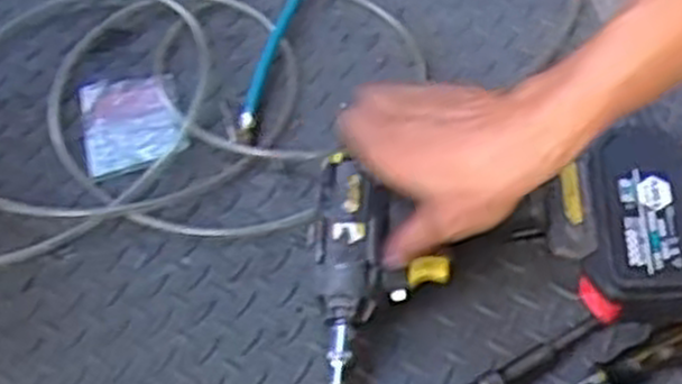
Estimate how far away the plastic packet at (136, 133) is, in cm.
77.5
